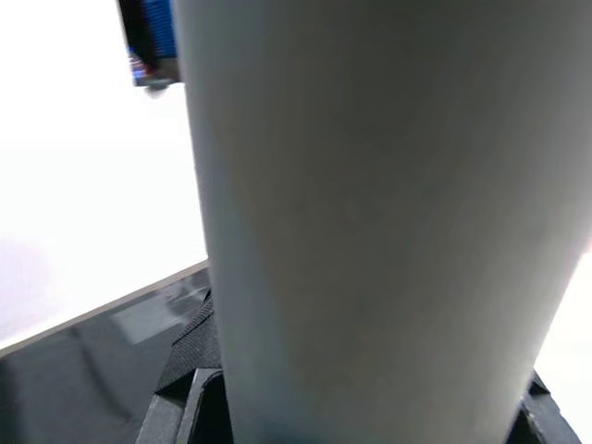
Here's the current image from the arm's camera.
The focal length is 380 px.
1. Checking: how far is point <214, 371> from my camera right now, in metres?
0.068 metres
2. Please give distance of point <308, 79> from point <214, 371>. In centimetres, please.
5.4 centimetres
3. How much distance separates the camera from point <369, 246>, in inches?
1.8 inches
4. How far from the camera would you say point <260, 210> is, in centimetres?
4.9 centimetres
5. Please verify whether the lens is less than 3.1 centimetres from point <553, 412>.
no
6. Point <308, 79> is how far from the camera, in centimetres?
4.1 centimetres
